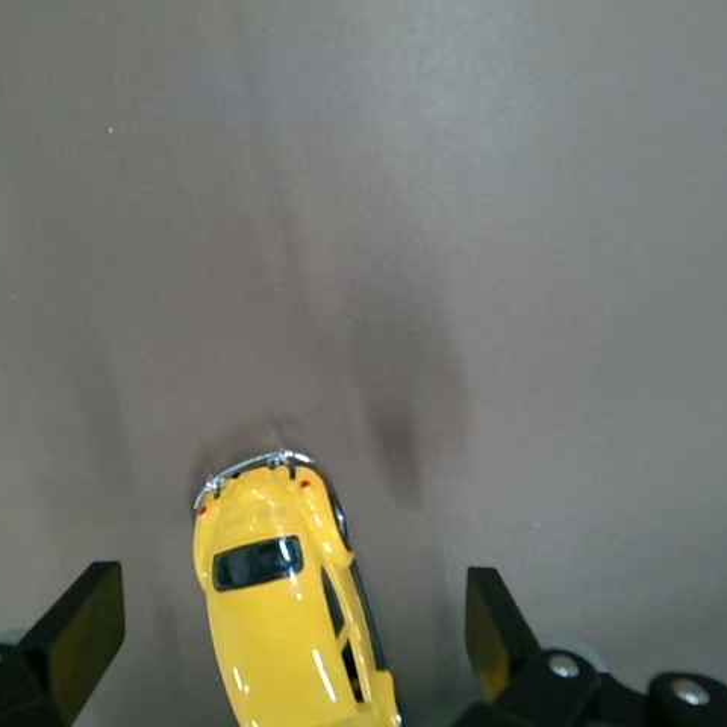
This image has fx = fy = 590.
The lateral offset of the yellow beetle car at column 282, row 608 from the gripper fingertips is 0.5 centimetres left.
